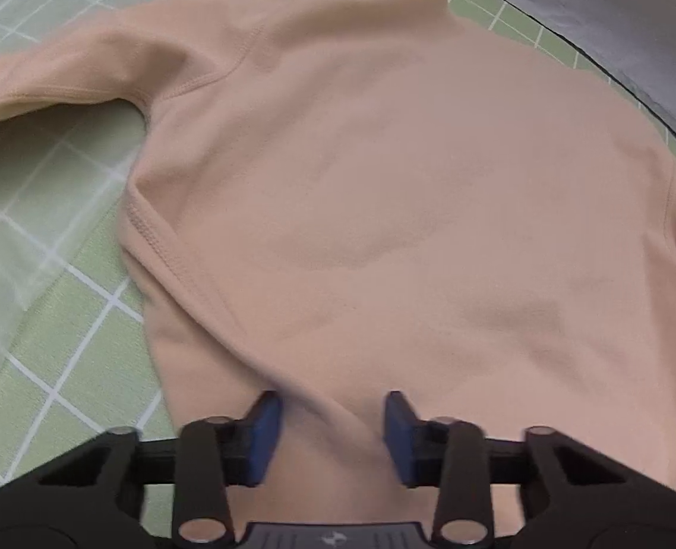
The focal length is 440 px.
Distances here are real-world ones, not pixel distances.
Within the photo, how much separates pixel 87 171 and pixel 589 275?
262 mm

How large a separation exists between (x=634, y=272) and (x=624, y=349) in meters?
0.053

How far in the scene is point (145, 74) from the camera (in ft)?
0.581

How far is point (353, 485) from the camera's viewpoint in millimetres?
157

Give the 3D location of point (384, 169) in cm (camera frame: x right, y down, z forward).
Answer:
(2.2, -5.1, 21.1)

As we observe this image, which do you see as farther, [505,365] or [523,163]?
[523,163]

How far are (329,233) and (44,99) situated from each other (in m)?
0.141

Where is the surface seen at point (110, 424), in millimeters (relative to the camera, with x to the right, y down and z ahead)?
(-89, 58, 150)

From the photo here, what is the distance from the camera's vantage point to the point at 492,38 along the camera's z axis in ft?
0.935

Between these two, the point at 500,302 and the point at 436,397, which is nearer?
the point at 436,397

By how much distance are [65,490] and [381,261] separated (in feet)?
0.506

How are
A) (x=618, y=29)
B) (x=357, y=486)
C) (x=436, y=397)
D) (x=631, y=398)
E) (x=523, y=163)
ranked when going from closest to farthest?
(x=357, y=486) → (x=436, y=397) → (x=631, y=398) → (x=523, y=163) → (x=618, y=29)

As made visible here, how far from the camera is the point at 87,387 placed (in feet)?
0.499

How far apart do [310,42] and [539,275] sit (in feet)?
0.553

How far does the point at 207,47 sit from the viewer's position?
0.640ft

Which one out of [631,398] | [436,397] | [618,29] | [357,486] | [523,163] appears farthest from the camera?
[618,29]

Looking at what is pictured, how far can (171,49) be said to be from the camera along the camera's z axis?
6.99 inches

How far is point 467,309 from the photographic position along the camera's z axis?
0.194 m

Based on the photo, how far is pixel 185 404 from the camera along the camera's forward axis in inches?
6.15

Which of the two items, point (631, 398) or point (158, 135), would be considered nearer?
point (158, 135)

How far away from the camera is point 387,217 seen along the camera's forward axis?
20.2cm

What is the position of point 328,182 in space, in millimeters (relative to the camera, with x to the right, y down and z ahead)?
(-4, -42, 202)

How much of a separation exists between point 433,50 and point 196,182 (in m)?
0.182
